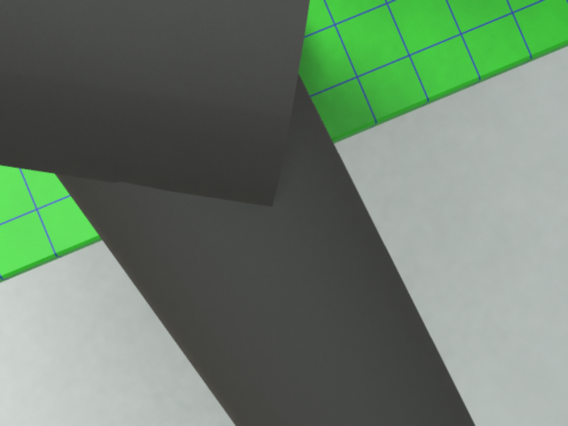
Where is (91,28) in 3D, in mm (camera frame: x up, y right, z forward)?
(44, -46, 284)

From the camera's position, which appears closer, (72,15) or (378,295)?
(72,15)

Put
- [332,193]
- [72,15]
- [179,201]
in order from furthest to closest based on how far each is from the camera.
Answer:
[332,193], [179,201], [72,15]

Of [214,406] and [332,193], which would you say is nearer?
[332,193]

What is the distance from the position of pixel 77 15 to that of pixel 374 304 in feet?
0.495

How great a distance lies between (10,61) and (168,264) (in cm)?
8.8

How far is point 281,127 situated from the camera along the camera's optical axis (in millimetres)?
294

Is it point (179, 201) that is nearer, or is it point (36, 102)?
point (36, 102)

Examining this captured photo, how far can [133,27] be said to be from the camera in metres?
0.284

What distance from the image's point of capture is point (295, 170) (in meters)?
0.346

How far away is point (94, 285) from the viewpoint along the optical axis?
163.2cm

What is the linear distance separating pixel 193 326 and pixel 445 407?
111 mm

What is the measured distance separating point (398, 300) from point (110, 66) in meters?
0.155

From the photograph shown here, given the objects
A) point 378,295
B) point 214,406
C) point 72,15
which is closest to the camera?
point 72,15

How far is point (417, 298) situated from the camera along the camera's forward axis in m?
1.654

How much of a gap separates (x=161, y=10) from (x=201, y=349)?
0.135 m

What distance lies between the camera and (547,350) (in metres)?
1.659

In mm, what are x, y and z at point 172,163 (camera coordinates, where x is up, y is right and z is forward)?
(13, -29, 307)

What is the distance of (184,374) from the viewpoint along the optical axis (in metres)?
1.631

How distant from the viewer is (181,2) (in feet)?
0.924

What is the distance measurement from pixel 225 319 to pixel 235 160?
0.247ft

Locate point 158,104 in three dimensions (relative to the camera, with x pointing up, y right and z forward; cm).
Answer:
(2.7, -3.1, 29.2)

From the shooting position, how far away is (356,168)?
166.0 centimetres
